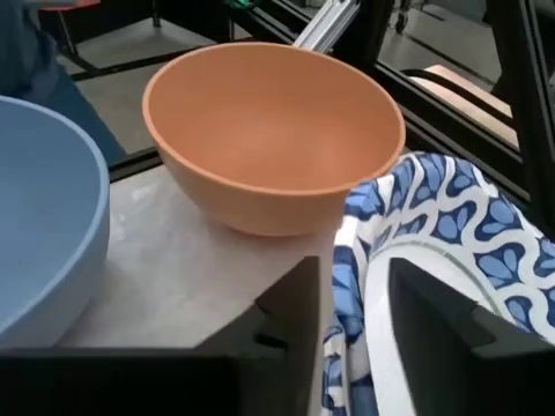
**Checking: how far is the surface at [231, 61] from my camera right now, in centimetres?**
25.7 centimetres

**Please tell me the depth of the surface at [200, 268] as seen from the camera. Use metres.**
0.228 metres

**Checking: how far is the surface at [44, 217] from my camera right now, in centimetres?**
20.9 centimetres

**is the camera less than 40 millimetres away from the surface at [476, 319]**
No

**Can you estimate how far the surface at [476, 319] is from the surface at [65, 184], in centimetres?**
19.7 centimetres

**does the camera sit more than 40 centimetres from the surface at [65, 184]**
No

